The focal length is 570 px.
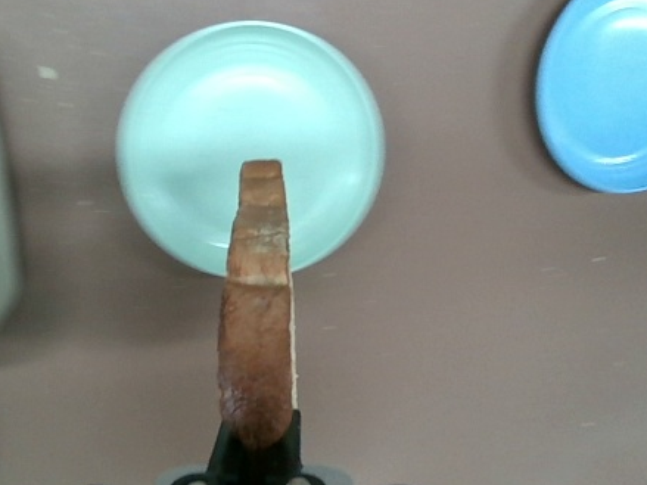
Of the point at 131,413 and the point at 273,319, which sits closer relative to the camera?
the point at 273,319

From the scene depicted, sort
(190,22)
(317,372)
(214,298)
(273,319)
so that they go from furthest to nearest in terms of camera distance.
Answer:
1. (317,372)
2. (214,298)
3. (190,22)
4. (273,319)

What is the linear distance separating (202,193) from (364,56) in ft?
0.557

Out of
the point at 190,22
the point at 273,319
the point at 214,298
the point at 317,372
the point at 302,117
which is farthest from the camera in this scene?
the point at 317,372

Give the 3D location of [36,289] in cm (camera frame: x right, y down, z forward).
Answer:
(-23.3, 3.8, 45.1)

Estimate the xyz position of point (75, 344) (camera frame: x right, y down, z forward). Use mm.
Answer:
(-209, 86, 473)

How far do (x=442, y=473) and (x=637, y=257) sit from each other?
0.297 metres

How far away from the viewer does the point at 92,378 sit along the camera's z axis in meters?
0.486

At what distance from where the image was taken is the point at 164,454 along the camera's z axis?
0.527 metres

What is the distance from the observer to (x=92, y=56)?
407 millimetres

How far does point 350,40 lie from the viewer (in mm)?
448

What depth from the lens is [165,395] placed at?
508 mm

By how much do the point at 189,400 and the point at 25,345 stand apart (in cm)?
14.7

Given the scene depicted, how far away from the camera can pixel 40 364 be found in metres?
0.471

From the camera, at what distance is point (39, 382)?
0.476 metres

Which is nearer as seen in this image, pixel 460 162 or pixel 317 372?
pixel 460 162

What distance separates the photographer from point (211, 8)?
0.416 m

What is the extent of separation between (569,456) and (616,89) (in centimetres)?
39.6

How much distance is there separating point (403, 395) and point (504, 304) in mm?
133

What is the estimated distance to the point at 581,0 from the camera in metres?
0.469

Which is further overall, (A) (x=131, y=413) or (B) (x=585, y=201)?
(B) (x=585, y=201)

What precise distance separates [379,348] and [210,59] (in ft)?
0.988

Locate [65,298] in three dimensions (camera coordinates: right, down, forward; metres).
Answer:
(-0.212, 0.046, 0.459)
